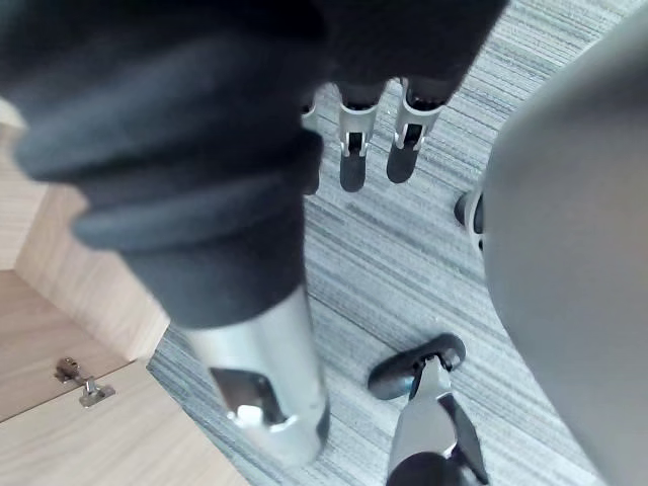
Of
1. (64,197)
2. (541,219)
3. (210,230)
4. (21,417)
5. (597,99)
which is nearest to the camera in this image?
(210,230)

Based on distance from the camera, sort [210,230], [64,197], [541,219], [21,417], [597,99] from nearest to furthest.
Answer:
[210,230] < [597,99] < [541,219] < [21,417] < [64,197]

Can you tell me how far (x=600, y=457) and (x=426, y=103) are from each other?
22.6 centimetres

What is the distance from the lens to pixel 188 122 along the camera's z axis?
0.121 ft

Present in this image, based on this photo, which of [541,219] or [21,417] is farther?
[21,417]

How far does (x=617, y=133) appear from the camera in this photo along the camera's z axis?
124mm

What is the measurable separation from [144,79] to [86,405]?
650 millimetres

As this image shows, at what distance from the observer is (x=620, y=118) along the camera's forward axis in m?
0.122

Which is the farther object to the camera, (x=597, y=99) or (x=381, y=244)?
(x=381, y=244)

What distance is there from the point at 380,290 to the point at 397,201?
0.170m

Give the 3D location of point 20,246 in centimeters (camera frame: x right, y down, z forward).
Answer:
(-64.8, -1.9, 66.6)

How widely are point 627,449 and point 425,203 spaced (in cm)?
45.5

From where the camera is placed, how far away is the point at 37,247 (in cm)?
66.3

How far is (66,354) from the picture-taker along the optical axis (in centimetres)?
55.8

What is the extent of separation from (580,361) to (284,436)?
18.0 cm

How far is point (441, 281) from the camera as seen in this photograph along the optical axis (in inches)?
22.04

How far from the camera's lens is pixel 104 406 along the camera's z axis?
1.718 feet

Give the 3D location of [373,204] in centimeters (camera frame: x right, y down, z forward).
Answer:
(10.9, -9.8, 58.2)

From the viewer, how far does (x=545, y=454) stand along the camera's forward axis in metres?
0.532

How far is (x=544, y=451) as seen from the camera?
0.532m

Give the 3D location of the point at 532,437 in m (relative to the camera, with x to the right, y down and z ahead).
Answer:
(0.382, 0.323, 0.536)

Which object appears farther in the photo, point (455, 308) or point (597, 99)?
point (455, 308)

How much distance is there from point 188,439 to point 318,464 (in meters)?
0.262
